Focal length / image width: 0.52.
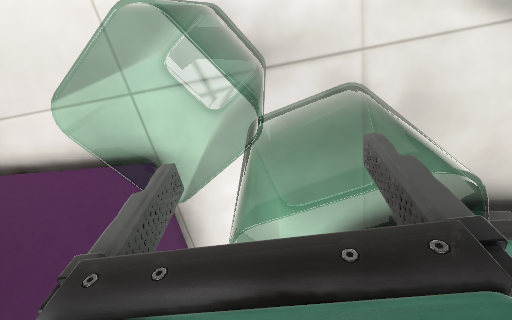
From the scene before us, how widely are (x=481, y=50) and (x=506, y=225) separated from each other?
20.2cm

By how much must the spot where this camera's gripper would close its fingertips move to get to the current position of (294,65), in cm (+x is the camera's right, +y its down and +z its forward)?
(3.7, -11.0, 14.9)

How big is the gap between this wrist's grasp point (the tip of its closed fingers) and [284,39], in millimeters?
193

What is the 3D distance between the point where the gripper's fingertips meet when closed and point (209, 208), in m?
0.277

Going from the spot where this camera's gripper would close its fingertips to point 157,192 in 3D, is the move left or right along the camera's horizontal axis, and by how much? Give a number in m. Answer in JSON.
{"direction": "left", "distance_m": 0.058}

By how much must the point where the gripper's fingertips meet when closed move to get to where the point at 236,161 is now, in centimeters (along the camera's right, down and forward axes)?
(-3.4, 0.0, 21.3)

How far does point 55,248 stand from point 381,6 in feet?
1.294

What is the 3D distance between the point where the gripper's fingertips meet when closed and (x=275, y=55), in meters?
0.189

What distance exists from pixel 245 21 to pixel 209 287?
28.9 centimetres

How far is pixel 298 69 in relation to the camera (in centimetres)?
31.6

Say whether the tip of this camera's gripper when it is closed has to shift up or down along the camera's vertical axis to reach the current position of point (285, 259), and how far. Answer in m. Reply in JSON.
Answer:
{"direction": "down", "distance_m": 0.024}

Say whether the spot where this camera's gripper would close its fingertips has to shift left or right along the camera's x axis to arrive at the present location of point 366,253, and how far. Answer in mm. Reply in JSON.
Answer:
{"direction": "right", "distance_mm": 20}

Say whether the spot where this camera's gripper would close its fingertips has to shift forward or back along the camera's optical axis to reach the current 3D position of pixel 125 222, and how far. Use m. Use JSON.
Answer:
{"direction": "back", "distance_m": 0.045}

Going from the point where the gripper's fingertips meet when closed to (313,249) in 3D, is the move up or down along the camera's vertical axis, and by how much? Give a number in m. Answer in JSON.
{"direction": "down", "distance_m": 0.021}

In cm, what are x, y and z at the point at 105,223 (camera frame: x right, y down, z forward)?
(-14.8, 6.2, 26.8)

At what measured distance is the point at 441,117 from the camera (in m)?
0.336

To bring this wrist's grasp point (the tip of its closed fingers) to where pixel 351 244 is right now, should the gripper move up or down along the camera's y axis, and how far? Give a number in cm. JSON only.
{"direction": "down", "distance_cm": 2.0}

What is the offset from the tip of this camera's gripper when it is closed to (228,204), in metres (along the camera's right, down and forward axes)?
(-0.049, 0.065, 0.250)

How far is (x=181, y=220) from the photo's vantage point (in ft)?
1.425

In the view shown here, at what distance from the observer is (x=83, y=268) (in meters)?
0.082
